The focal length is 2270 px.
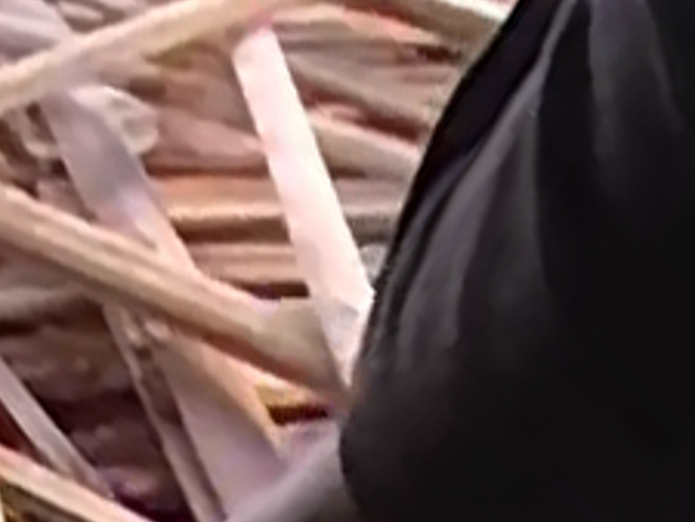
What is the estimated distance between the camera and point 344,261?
813 mm

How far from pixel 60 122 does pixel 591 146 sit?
60.2 cm

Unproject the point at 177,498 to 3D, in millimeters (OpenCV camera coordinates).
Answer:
(-59, 82, 781)

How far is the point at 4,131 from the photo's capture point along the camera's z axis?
88.1 centimetres

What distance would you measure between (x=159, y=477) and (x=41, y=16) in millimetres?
316

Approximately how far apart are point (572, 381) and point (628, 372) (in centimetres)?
1.1

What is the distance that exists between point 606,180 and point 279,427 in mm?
482

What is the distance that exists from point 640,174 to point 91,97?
639 mm

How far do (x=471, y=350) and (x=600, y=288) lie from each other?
3.1 cm

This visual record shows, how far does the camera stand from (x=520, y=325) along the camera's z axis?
1.087ft

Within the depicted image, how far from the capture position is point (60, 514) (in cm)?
73.6

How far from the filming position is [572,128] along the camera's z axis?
32.3cm

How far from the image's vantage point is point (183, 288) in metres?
0.867

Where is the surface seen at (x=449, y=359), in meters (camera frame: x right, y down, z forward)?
(0.015, 0.015, 0.346)

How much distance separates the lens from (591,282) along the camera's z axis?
31.9 cm

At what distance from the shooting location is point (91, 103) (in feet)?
3.040

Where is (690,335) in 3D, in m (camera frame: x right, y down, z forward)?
(0.046, 0.010, 0.308)

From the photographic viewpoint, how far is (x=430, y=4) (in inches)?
40.08
